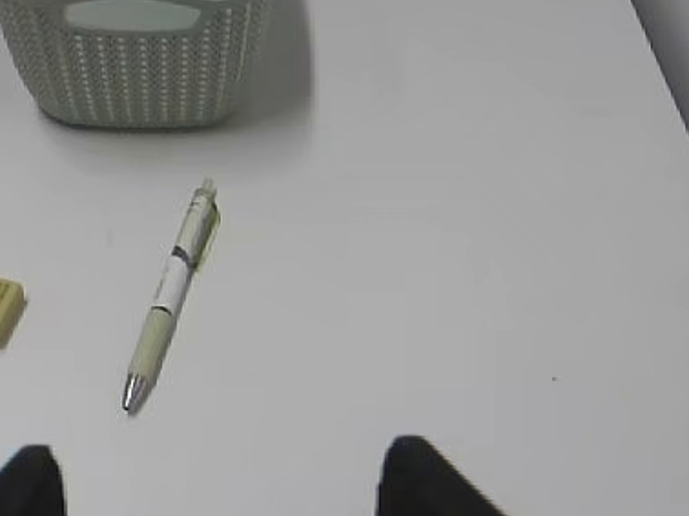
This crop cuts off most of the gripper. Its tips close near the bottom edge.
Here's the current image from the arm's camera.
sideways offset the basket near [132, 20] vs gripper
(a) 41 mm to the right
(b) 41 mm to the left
(b)
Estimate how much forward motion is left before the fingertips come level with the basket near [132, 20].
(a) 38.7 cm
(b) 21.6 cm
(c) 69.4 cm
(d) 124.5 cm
(a)
